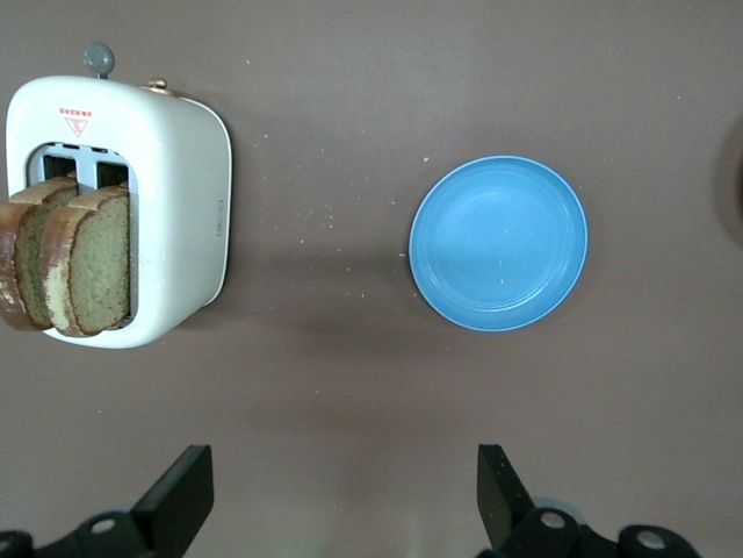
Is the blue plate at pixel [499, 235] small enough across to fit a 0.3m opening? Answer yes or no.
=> yes
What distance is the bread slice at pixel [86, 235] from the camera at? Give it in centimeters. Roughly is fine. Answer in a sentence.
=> In camera coordinates, the bread slice at pixel [86, 235] has a depth of 31cm.
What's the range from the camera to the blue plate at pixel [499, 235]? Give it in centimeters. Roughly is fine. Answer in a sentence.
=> The blue plate at pixel [499, 235] lies at roughly 51cm from the camera.
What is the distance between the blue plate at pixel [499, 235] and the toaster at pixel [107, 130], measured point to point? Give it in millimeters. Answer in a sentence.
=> distance from the blue plate at pixel [499, 235] to the toaster at pixel [107, 130] is roughly 393mm
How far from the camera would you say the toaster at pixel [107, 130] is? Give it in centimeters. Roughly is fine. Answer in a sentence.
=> Along the camera's viewing axis, the toaster at pixel [107, 130] is 34cm out.
